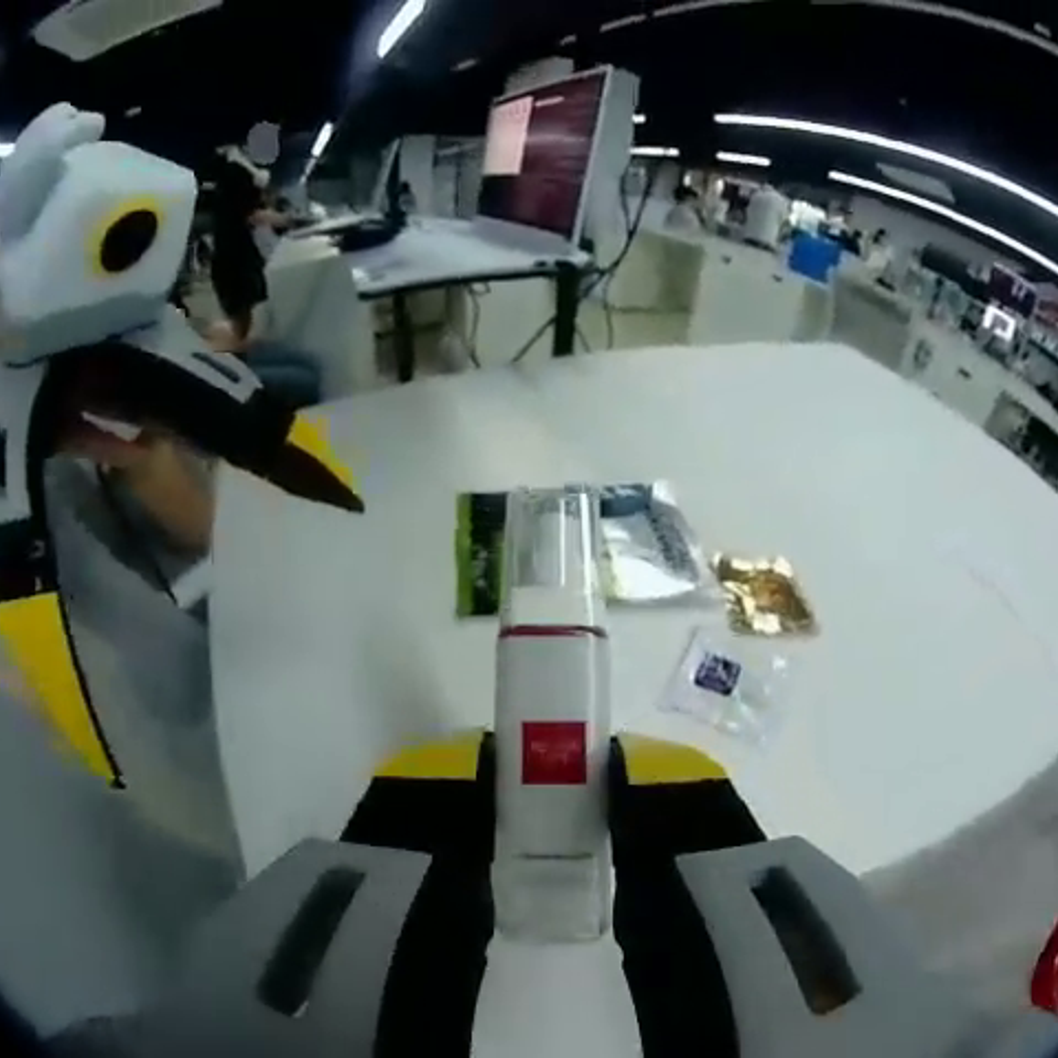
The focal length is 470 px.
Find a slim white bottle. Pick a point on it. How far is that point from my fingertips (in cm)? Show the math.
Where the fingertips would meet: at (594, 722), depth ≈ 12.8 cm
Slim white bottle: at (549, 660), depth ≈ 11.1 cm
Ahead = object depth - fingertip depth = 11.1 - 12.8 = -1.7 cm
Right of the fingertips ≈ -1.3 cm
Down from the fingertips ≈ -2.4 cm
Straight-line distance = sqrt(ahead^2 + right^2 + down^2) = sqrt((-1.7)^2 + (-1.3)^2 + (-2.4)^2) = 3.2 cm
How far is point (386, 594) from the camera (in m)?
0.266
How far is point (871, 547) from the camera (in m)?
0.329
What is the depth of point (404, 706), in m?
0.212
